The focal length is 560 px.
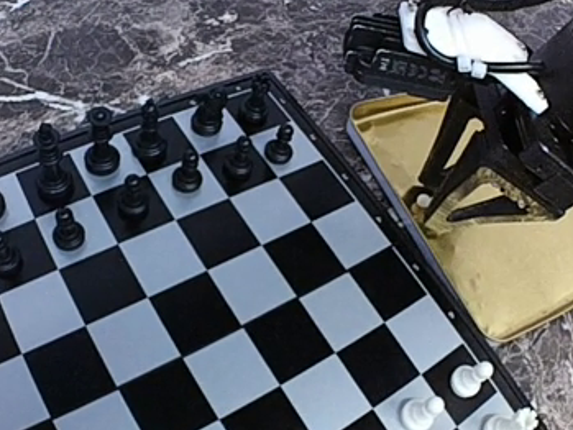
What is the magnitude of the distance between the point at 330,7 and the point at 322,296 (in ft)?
0.871

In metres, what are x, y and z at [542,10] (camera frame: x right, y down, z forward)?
(0.278, -0.214, 0.535)

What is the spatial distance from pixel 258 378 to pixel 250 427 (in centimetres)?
2.3

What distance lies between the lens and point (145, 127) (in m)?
0.278

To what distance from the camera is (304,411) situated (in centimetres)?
23.8

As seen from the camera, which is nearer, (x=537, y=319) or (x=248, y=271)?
(x=248, y=271)

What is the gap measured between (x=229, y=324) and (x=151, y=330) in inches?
1.39

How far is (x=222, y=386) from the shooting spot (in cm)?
23.6

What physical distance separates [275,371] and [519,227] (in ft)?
0.650

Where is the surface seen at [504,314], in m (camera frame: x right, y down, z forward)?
(0.128, 0.057, 0.310)

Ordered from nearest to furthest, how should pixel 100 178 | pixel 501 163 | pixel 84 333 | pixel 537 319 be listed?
pixel 84 333 < pixel 501 163 < pixel 100 178 < pixel 537 319

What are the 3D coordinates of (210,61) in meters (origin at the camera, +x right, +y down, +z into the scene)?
(-0.050, -0.104, 0.370)

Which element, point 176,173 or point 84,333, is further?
point 176,173

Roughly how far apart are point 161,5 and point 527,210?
291mm

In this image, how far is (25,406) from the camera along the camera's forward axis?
0.209 m

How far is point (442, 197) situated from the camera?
300mm

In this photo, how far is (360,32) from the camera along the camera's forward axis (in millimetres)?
243

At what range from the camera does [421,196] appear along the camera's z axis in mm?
337

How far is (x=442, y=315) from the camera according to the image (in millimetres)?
282

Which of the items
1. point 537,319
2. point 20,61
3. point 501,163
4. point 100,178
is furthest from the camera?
point 20,61

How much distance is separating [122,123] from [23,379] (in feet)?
0.500

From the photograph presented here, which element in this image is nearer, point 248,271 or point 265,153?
point 248,271

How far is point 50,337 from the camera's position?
228 millimetres
